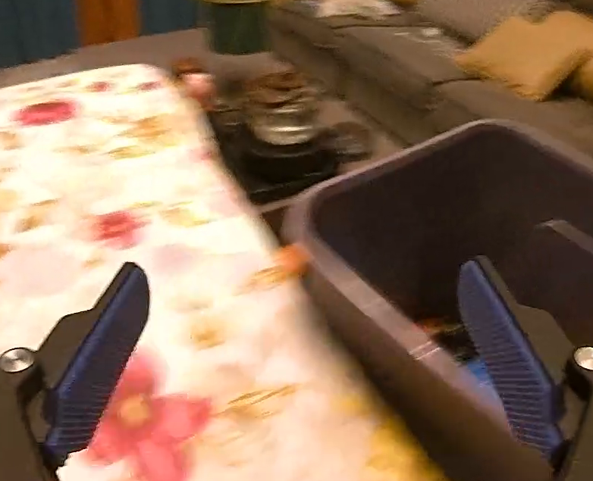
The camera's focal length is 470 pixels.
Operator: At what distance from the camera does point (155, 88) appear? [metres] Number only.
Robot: 0.493
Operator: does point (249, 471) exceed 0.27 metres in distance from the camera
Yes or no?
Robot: No
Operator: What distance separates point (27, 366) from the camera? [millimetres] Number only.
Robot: 71
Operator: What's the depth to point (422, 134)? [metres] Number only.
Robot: 1.630
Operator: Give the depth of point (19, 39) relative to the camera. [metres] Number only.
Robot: 2.364
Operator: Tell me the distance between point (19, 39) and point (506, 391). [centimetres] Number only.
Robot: 317.4
